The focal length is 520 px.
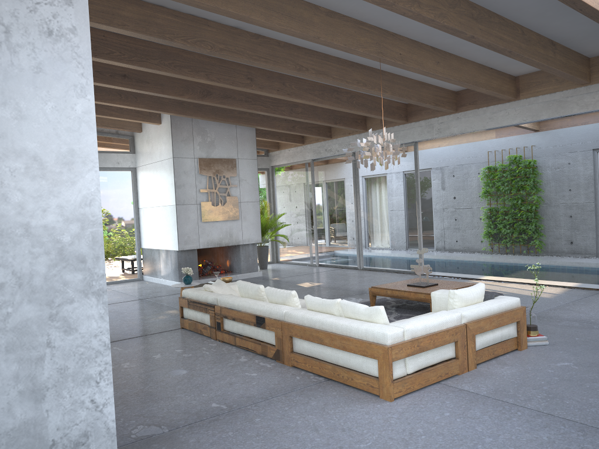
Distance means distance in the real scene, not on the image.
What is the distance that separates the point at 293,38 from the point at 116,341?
181 inches

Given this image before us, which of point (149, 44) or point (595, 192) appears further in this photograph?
point (595, 192)

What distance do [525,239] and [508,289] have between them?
5.14m

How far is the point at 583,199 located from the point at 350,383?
10104mm

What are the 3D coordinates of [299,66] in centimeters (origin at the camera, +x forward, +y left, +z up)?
(739, 0, 224)

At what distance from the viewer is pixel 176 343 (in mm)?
6069

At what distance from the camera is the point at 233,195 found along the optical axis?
1145cm

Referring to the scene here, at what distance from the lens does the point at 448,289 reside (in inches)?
265

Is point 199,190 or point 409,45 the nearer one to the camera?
point 409,45

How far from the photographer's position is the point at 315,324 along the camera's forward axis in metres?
4.64

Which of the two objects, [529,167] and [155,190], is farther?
[529,167]

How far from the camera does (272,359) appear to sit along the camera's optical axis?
5.22 meters

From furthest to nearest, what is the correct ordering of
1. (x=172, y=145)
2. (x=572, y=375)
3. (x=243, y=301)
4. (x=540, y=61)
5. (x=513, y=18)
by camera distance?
1. (x=172, y=145)
2. (x=540, y=61)
3. (x=513, y=18)
4. (x=243, y=301)
5. (x=572, y=375)

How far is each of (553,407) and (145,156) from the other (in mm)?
10098

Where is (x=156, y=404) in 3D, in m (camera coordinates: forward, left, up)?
(4.12, 1.14, -1.43)

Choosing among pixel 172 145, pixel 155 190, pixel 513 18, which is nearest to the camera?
pixel 513 18

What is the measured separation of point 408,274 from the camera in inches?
432

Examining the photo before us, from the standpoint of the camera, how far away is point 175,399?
423cm

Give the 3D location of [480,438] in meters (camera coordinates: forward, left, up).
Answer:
(3.25, -1.13, -1.34)

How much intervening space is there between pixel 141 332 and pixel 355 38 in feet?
15.2

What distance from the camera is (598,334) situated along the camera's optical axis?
5.47 metres

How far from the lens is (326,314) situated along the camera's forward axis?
471 cm

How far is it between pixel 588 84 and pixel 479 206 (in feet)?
21.9
